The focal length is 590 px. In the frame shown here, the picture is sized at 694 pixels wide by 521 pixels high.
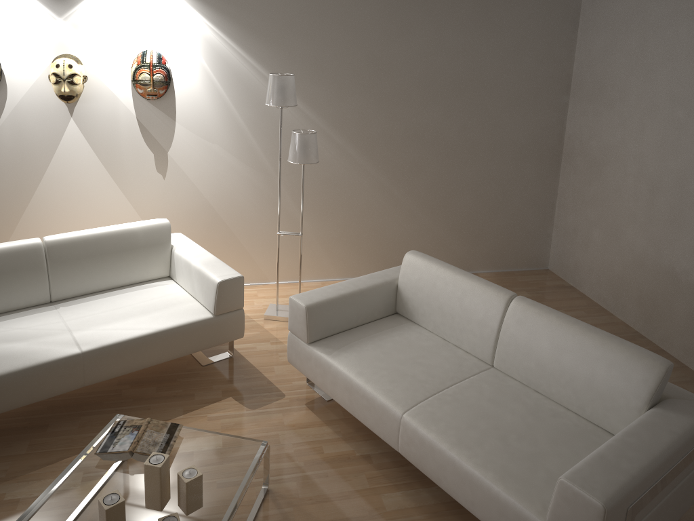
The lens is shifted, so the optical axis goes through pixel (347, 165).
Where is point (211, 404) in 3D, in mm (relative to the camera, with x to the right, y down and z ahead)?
(-711, 1258, 3123)

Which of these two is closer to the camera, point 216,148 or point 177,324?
point 177,324

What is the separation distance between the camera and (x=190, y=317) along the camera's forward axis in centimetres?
325

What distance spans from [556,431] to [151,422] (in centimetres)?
168

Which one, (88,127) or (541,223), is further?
(541,223)

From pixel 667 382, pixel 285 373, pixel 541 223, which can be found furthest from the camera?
pixel 541 223

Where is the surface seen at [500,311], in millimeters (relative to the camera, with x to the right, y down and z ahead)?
(740, 702, 2863)

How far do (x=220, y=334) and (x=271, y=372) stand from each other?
0.39 m

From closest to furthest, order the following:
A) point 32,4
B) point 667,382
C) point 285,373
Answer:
point 667,382, point 285,373, point 32,4

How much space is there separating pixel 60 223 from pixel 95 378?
1.61 metres

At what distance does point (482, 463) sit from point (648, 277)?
2.41 metres

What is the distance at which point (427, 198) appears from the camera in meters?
4.80

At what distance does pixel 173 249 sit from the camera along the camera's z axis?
3721 mm

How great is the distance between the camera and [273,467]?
270 cm

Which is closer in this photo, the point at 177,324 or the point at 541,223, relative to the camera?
the point at 177,324

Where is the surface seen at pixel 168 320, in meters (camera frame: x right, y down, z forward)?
(-0.96, 0.83, 3.19)

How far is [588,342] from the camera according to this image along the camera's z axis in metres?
2.53

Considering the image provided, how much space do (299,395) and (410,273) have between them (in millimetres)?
897

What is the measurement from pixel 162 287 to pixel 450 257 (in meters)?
2.41

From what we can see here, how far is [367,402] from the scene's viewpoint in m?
2.67

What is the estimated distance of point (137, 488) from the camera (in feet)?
7.25

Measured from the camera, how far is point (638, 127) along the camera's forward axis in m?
4.12

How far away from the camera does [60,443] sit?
2.78m
